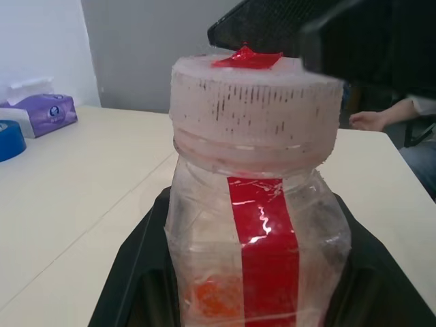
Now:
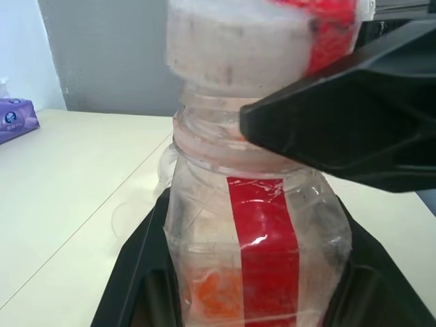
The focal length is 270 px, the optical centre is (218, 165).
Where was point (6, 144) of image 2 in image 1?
[48, 135]
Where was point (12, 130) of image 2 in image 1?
[55, 122]
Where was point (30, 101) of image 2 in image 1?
[71, 97]
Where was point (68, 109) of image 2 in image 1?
[102, 106]
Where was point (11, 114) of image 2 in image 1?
[54, 108]
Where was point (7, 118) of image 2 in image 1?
[52, 112]
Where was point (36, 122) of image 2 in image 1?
[75, 116]
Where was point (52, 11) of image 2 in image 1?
[95, 17]
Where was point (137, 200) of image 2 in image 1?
hidden
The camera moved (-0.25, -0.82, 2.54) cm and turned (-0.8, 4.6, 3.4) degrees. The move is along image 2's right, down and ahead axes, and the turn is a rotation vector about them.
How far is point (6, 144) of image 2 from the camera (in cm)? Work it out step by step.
Same point in image 1: (48, 135)
Lens distortion: small
Without the rotation = (48, 135) rotated by (0.8, -4.6, -3.4) degrees = (14, 141)
Shift in x = 14 - 6 = 8 px, too small to triangulate
Depth ≈ 50.9 cm
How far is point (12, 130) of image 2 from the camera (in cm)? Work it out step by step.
Same point in image 1: (55, 122)
Lens distortion: small
Without the rotation = (55, 122) rotated by (0.8, -4.6, -3.4) degrees = (21, 127)
Shift in x = 21 - 12 = 9 px, too small to triangulate
Depth ≈ 52.5 cm
